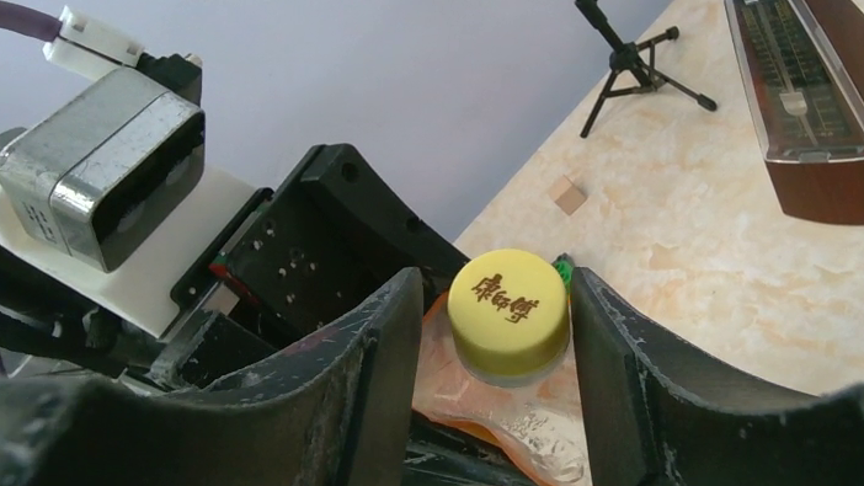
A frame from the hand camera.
> Suppose a gust pushed the yellow cap near (508, 303) rightward in the camera's view. Would that bring it nearer to the brown wooden metronome side to side?
yes
> Someone told to hand over the left one of the yellow cap near (508, 303) and the brown wooden metronome, as seen in this photo, gives the yellow cap near (508, 303). Was that wrong?
no
> If the camera focused exactly on the yellow cap near (508, 303), would the brown wooden metronome be blurred because it lies behind the focus or in front of the focus?
behind the focus
